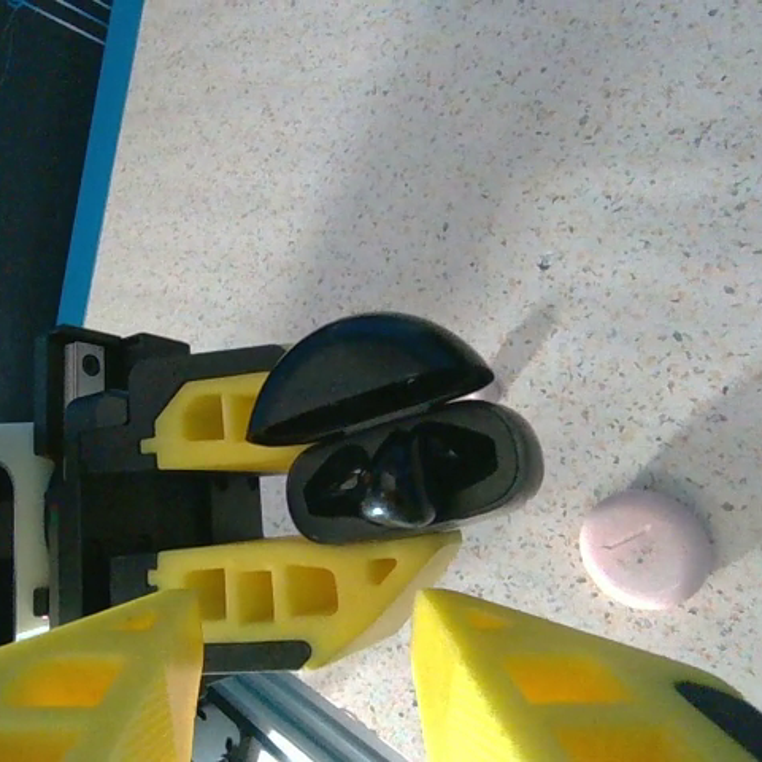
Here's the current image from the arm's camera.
What direction, left or right, puts the gripper in line with the open black charging case at (499,453)?
right
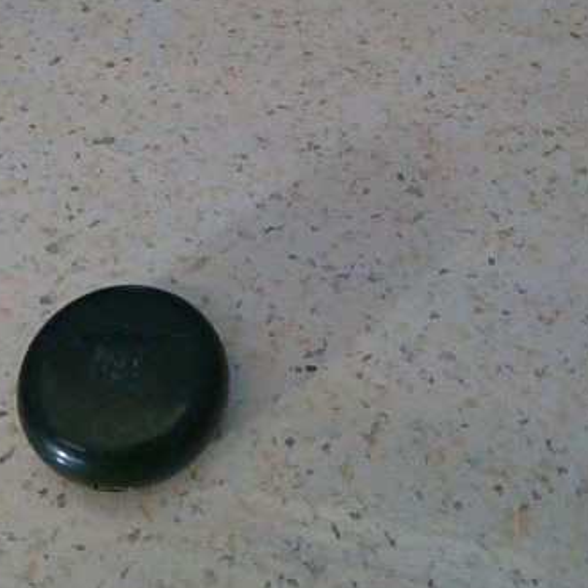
What direction, left or right, puts the gripper in line with the black round disc at (123,387)?
left
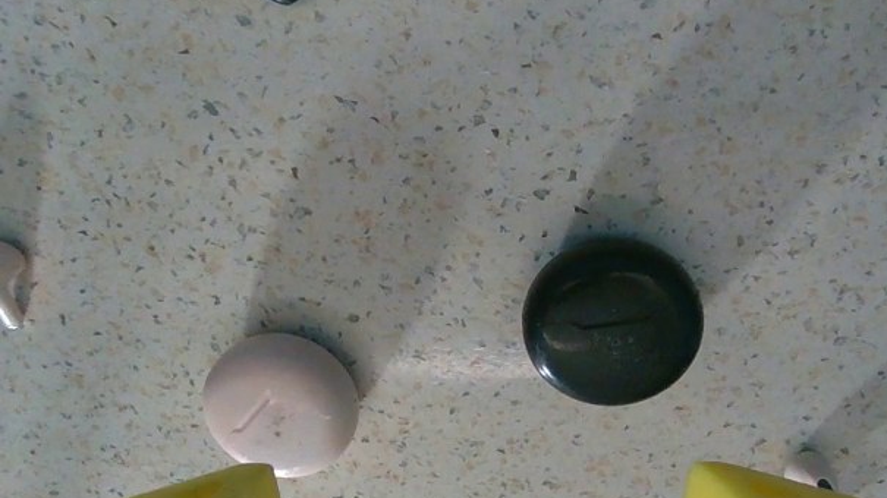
What direction, left or right, puts the gripper in line with the glossy black disc at (613,321)?
right
